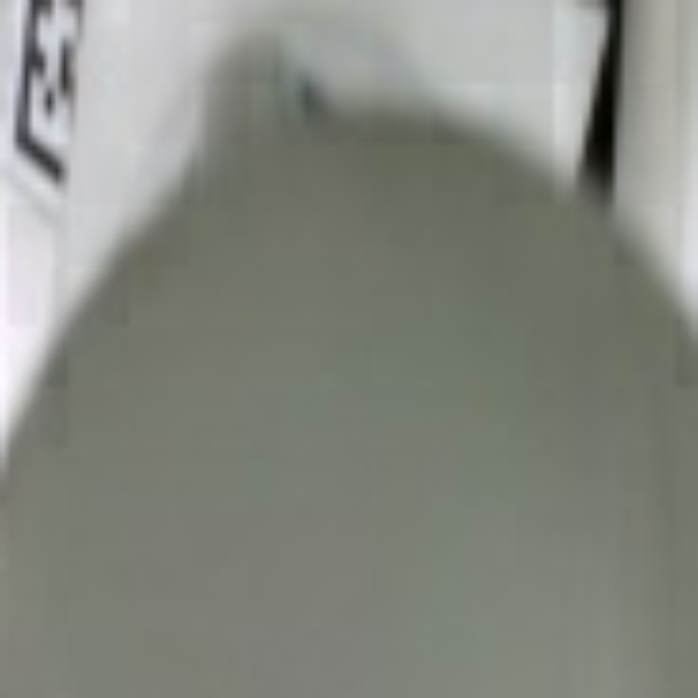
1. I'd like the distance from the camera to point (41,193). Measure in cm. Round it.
About 18 cm
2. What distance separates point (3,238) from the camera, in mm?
About 185 mm
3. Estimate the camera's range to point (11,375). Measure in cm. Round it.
About 19 cm
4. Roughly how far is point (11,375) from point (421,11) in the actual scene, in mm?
About 73 mm
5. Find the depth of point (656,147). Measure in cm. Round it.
About 18 cm
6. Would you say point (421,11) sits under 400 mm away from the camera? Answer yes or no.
Yes
